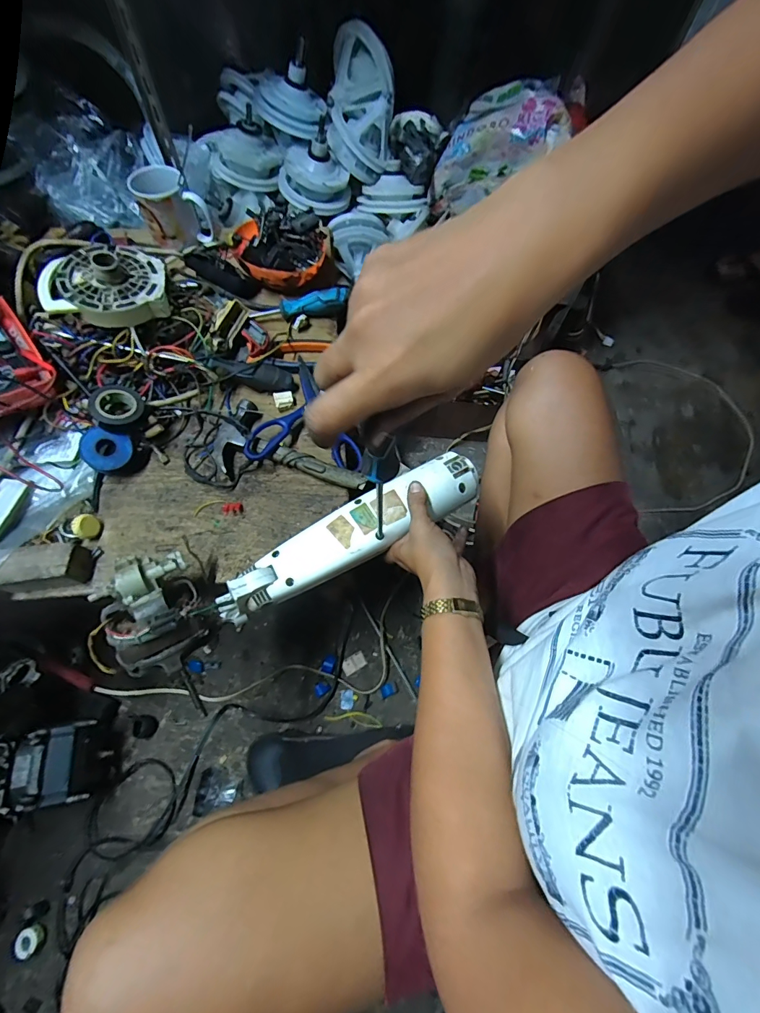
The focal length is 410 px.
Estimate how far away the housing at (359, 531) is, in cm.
45.5
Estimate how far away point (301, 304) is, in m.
0.62
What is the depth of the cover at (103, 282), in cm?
52.8
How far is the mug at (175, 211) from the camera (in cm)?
66.6
